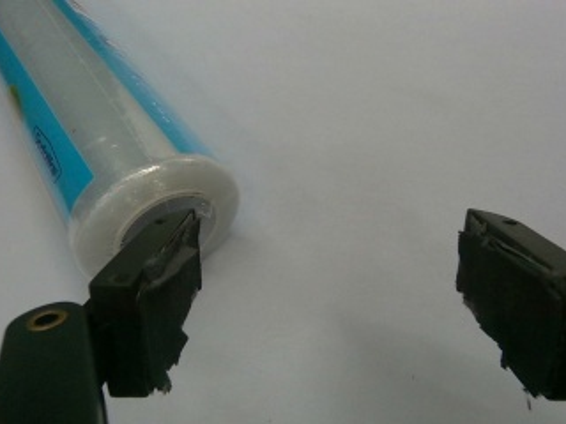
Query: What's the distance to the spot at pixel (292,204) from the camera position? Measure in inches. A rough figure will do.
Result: 7 inches
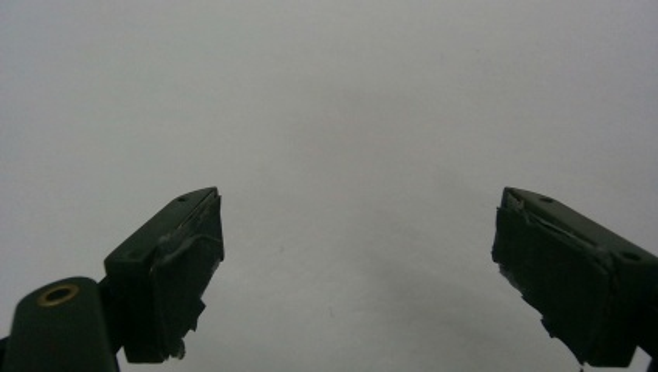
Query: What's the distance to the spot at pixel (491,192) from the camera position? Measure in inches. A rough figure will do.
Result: 6 inches
